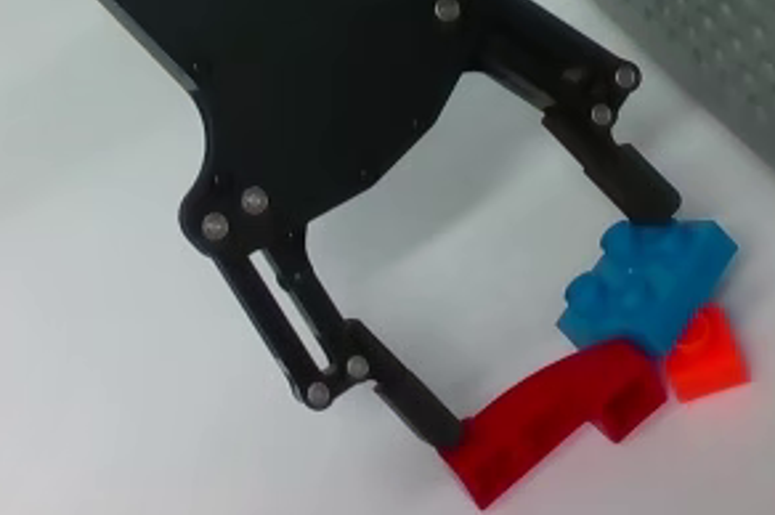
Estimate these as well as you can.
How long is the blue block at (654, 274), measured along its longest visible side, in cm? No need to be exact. I'd guess 3 cm.
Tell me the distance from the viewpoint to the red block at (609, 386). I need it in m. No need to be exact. Close to 0.34 m.
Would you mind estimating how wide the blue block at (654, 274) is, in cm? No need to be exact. Around 2 cm across.
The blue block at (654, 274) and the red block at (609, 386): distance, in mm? Approximately 27 mm.
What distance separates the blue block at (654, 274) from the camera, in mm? The camera is 350 mm from the blue block at (654, 274).
